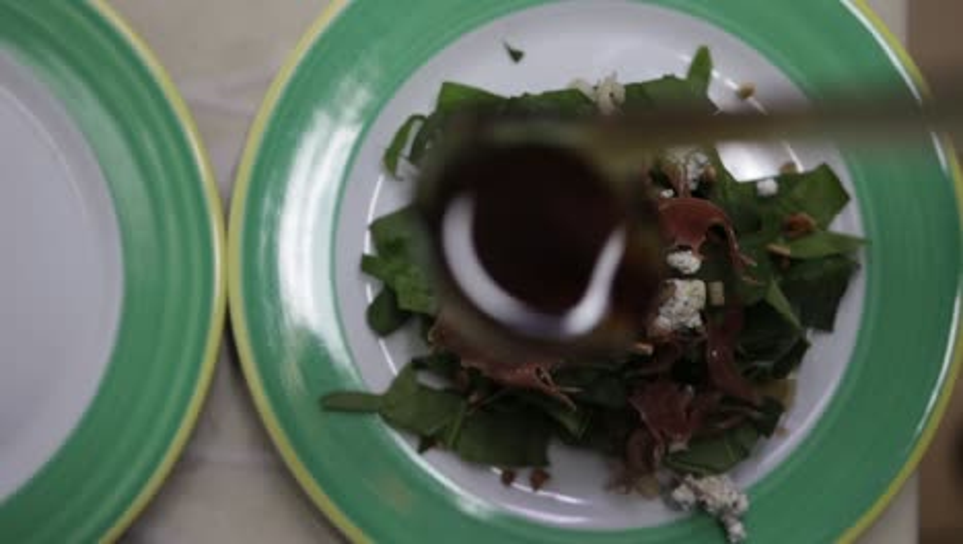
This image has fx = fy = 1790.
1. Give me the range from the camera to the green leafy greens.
62.9 cm
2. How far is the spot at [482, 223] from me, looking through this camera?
63.2 cm
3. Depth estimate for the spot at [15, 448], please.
63.0 cm
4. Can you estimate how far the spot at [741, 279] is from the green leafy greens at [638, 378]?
5.0 cm
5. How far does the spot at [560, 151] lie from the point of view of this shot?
62.5 cm
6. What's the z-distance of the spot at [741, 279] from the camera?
62.6 cm
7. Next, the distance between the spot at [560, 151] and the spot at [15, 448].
21.8 cm
